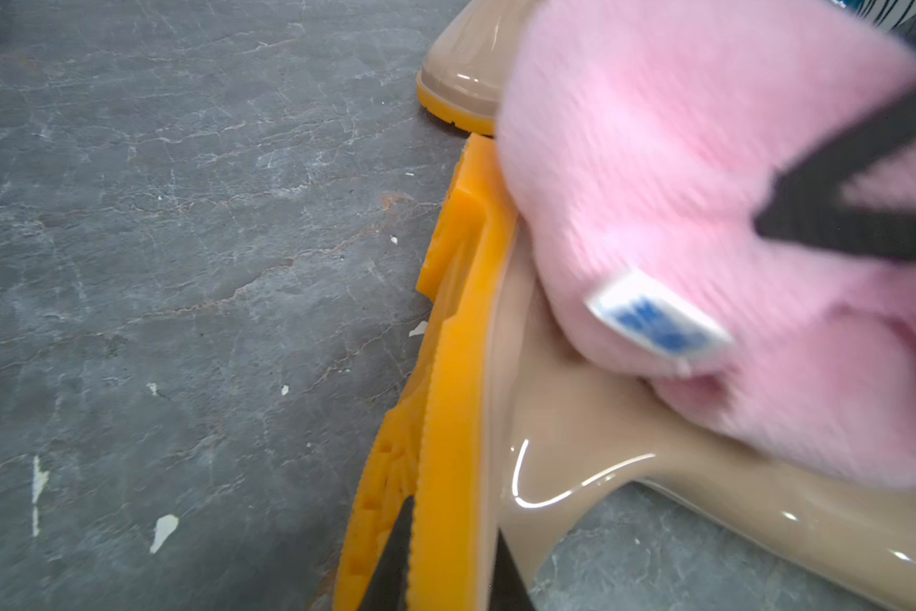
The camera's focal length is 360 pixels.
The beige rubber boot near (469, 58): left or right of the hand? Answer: right
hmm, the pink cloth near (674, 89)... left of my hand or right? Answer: right
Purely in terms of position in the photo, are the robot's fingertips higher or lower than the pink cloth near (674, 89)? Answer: lower
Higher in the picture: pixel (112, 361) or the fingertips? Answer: pixel (112, 361)
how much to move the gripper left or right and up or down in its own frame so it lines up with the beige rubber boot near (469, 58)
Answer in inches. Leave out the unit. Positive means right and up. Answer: (0.6, 4.6)
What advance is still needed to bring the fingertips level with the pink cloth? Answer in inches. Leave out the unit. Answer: 1.4
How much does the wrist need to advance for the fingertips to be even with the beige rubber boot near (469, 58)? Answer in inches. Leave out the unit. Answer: 8.3
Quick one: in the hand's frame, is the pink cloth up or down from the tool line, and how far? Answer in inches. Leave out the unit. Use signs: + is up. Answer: 3.7
